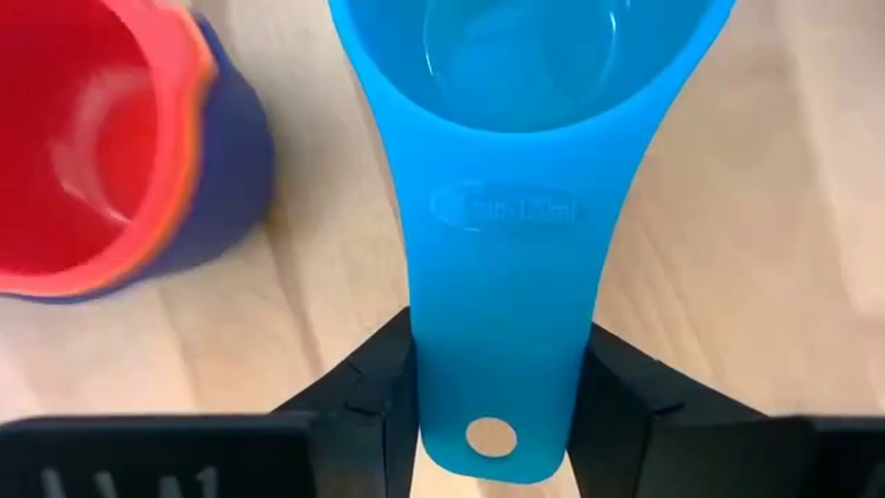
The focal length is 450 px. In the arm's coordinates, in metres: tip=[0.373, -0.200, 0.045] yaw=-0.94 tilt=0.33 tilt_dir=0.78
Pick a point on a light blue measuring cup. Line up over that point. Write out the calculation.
Light blue measuring cup: pixel (519, 56)
Going straight down, the gripper lands at: (487, 330)
Gap right in the picture ≈ 0.006 m
Gap up in the picture ≈ 0.057 m
Picture right, in the arm's axes = (cos(yaw), sin(yaw)) = (cos(-0.94), sin(-0.94)) = (0.590, -0.808)
Picture up, in the arm's axes = (-sin(yaw), cos(yaw)) = (0.808, 0.590)
Move = gap right · picture right + gap up · picture up = 0.006 · (0.590, -0.808) + 0.057 · (0.808, 0.590) = (0.050, 0.029) m
Goal = tip + move = (0.373, -0.200) + (0.050, 0.029) = (0.423, -0.171) m
Length of the move = √(0.050² + 0.029²) = 0.058 m
Lined up already (within 0.02 m)? 0.058 ≥ 0.02, so no
